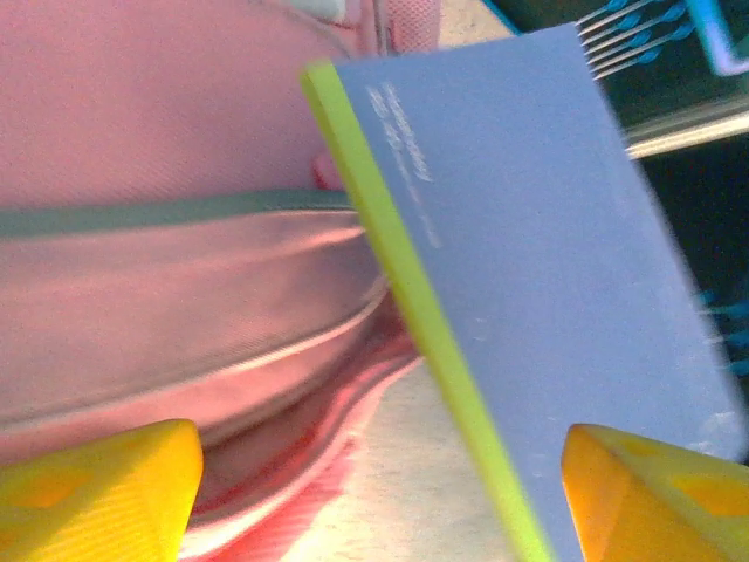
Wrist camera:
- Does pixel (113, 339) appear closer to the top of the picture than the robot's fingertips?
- Yes.
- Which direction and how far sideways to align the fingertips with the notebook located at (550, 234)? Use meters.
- Right: 0.060 meters.
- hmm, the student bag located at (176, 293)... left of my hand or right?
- Left.
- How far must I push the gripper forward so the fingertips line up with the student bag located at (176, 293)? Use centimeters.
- 6.4 centimeters.
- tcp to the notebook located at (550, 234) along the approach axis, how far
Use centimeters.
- 8.5 centimeters.
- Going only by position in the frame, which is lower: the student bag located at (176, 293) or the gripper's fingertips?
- The gripper's fingertips.
